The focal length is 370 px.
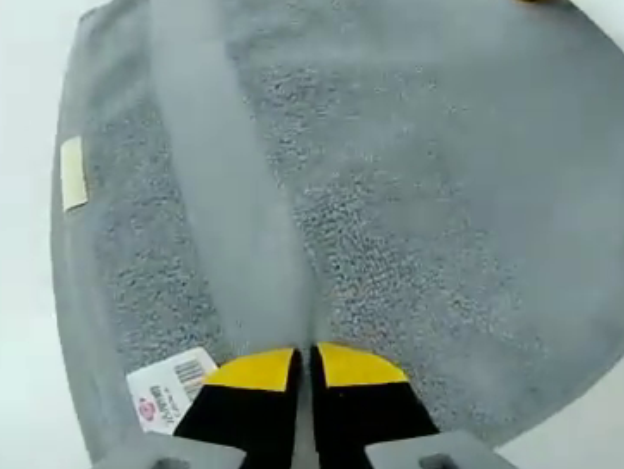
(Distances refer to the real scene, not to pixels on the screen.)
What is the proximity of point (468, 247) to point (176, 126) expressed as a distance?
14.1cm

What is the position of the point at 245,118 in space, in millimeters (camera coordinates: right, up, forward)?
(-31, 53, 160)

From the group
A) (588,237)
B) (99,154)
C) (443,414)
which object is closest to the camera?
(443,414)

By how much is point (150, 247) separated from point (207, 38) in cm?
12.2

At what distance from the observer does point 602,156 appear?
0.145 meters

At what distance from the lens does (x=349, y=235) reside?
13.7cm

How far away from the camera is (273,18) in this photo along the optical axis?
0.184 meters

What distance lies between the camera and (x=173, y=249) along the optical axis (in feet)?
0.472

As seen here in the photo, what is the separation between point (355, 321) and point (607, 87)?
21.0cm

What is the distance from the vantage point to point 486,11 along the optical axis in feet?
0.601

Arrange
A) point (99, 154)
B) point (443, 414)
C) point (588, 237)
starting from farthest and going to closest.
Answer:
point (99, 154) → point (588, 237) → point (443, 414)

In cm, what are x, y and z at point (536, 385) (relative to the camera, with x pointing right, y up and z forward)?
(8.2, -5.9, 10.9)

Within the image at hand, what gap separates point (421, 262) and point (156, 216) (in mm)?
111

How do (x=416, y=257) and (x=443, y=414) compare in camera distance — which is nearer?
(x=443, y=414)

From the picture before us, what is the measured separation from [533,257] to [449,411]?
6.9cm

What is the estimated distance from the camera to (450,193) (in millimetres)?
140

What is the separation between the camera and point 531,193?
14.0 centimetres

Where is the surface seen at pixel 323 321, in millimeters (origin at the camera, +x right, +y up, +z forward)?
(4, -31, 127)

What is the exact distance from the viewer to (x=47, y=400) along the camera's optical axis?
125mm

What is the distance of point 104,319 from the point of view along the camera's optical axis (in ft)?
0.453

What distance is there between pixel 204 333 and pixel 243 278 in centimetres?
2.7

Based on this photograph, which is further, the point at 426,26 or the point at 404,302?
the point at 426,26
